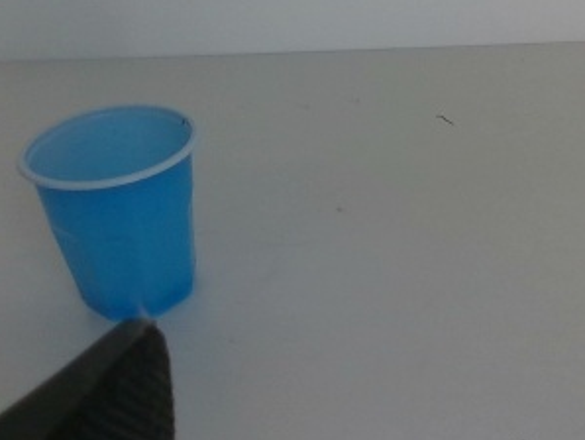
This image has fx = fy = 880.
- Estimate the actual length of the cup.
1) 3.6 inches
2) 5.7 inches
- 1
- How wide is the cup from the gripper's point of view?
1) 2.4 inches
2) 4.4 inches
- 1
